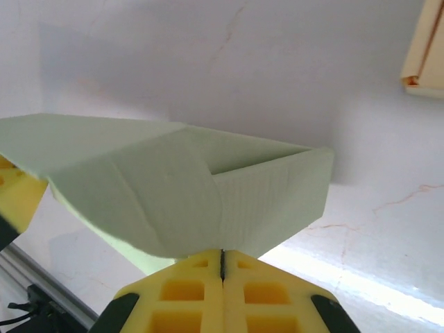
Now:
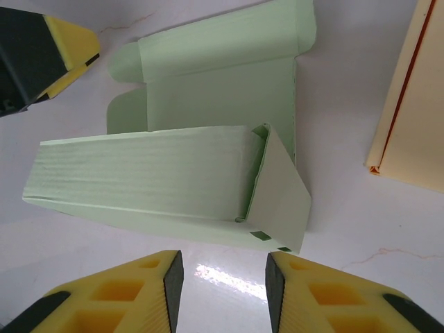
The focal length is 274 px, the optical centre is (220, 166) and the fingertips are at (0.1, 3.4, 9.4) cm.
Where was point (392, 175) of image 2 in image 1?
[434, 87]
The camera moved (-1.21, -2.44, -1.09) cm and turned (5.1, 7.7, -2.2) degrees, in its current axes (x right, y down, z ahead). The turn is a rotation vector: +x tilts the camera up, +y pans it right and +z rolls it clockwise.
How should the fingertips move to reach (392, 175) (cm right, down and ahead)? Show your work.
In image 1: (434, 87)
Lens distortion: small
With the camera's turn undone = (434, 87) rotated by (-5.1, -7.7, 2.2) degrees = (379, 125)
Shift in y = 125 - 175 = -50 px
Pixels from centre = 125 - 166 = -41 px
Depth = (focal length * move down - pixels from centre * move ahead) / shift = (274 * (-2.44) - (-41) * (-1.09)) / (-50) = (-668.56 - 44.69) / (-50) = -713.25 / (-50) = 14.3 cm
Right of the camera = (x - centre x) * depth / focal length = (392 - 220) * 14.3 / 274 = 9.0 cm
Down from the camera = (y - centre y) * depth / focal length = (175 - 166) * 14.3 / 274 = 0.5 cm
Offset = (right, down, depth) - fingertips = (9.0, 0.5, 14.3) - (0.1, 3.4, 9.4) = (8.9, -2.9, 4.9) cm
If I closed now, would that point be between the fingertips? no
